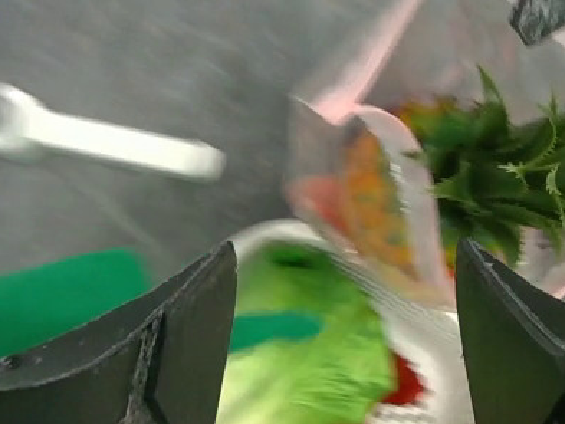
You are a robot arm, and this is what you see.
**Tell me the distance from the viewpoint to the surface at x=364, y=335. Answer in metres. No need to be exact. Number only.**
0.39

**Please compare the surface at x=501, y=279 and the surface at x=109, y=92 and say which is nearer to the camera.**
surface at x=501, y=279

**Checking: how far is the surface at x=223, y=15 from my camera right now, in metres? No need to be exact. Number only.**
0.56

